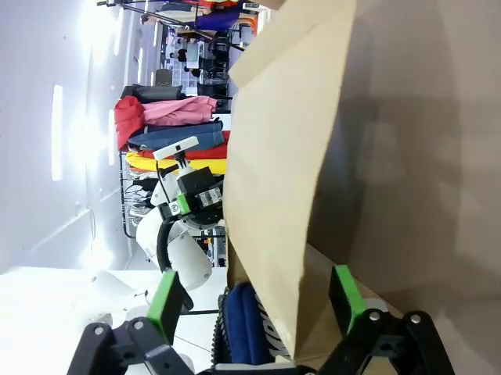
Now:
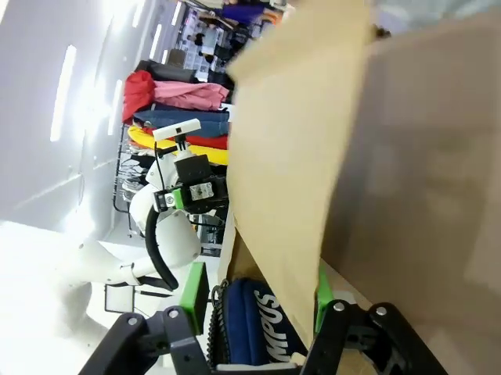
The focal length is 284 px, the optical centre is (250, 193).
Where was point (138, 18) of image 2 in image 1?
[118, 45]
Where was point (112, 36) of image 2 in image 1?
[96, 68]
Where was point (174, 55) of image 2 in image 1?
[160, 76]
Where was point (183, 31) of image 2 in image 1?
[165, 50]
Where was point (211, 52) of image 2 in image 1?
[196, 66]
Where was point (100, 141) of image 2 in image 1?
[103, 173]
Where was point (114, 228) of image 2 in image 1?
[133, 256]
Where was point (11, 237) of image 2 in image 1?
[29, 280]
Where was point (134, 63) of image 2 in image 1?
[121, 90]
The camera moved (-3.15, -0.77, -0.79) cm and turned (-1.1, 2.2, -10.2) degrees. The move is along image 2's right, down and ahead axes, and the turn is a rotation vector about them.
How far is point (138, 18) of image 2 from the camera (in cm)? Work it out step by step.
Match in image 1: (118, 45)
Lens distortion: too large to triangulate
Depth ≈ 444.3 cm
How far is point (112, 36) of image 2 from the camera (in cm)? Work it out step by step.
Match in image 1: (96, 68)
Lens distortion: too large to triangulate
Depth ≈ 355.0 cm
